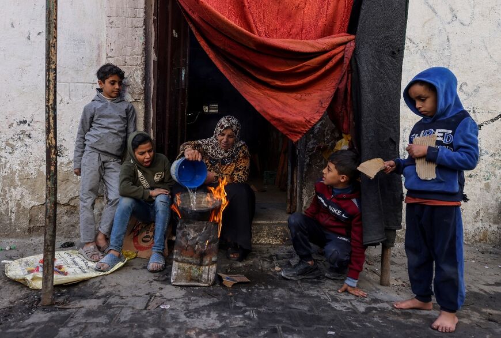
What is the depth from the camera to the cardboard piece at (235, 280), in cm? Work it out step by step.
Edges: (221, 279), (250, 281)
Actual span parallel to the image plane ≈ 24.5 cm
Span in pixels = √((250 − 221)² + (281 − 279)²) = 29 px
Focal length ≈ 390 px
Distance = focal length × actual span / span in pixels = 390 × 24.5 / 29 = 329.5 cm
